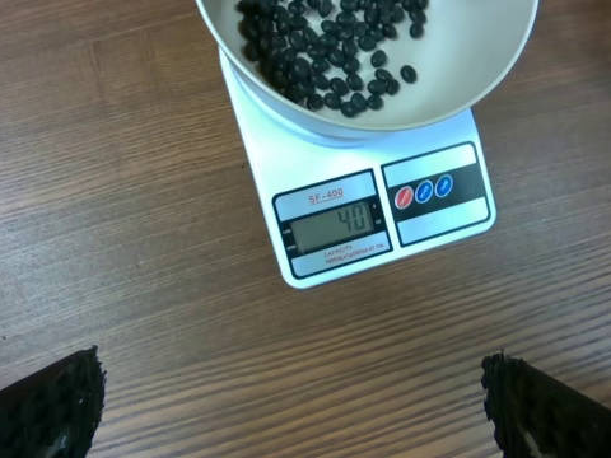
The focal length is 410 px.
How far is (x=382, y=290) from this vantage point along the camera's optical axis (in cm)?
28.4

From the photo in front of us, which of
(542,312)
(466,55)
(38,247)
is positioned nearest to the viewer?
(466,55)

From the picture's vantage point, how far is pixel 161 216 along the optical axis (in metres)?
0.268

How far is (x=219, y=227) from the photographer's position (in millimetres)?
273

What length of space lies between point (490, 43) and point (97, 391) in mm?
230

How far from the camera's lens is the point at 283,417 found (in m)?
0.271

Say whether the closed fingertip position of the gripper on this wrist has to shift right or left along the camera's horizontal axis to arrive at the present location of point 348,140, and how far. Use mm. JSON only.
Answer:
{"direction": "right", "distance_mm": 26}

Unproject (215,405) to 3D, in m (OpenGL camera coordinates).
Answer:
(-0.058, -0.114, -0.265)

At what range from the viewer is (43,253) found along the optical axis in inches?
10.15

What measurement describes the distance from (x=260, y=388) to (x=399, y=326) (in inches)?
4.03

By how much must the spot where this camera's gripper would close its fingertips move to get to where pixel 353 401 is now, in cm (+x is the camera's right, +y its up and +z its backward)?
(3.3, -8.2, -18.2)

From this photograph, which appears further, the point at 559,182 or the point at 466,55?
the point at 559,182

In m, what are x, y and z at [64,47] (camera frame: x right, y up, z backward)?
(-0.158, 0.119, -0.267)

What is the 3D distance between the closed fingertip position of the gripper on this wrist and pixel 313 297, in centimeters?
18.3

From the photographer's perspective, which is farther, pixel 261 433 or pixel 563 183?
pixel 563 183

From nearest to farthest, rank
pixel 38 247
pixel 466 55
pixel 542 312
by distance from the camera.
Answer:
pixel 466 55, pixel 38 247, pixel 542 312

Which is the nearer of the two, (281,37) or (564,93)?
(281,37)

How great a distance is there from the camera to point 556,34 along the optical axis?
12.41 inches

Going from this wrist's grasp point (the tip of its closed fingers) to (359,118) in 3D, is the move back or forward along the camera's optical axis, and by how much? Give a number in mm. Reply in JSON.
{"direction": "forward", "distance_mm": 148}

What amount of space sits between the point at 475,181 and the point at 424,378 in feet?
0.457

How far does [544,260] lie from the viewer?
30.2 centimetres

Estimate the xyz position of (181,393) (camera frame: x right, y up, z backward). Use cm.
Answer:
(-8.0, -10.6, -26.3)

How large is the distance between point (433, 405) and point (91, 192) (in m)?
0.270

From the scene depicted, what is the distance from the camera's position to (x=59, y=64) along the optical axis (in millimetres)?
266

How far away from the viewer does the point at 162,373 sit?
0.262 meters

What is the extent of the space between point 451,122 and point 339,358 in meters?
0.174

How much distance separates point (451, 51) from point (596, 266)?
0.647 feet
